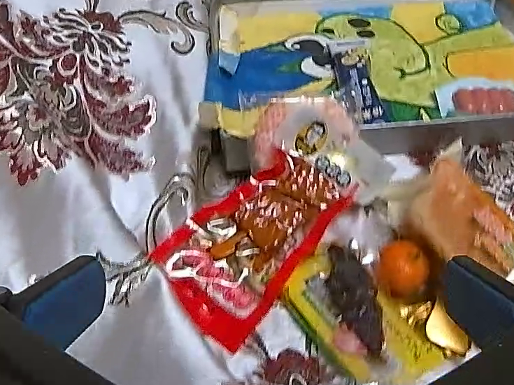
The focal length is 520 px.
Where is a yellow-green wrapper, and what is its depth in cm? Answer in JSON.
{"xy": [317, 308], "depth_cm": 29.6}
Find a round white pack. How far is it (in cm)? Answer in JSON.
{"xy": [310, 136], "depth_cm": 35.4}
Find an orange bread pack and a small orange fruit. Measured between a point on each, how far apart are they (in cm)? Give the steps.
Orange bread pack: pixel (485, 220), depth: about 29.8 cm
Small orange fruit: pixel (403, 267), depth: about 31.8 cm
Difference in the image plane: about 5.7 cm
Depth difference = 31.8 - 29.8 = 2.0 cm
Distance = sqrt(difference in the image plane^2 + depth difference^2) = sqrt(5.7^2 + 2.0^2) = 6.0 cm
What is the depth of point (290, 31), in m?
0.559
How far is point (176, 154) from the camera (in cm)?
36.5
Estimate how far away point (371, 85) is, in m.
0.470
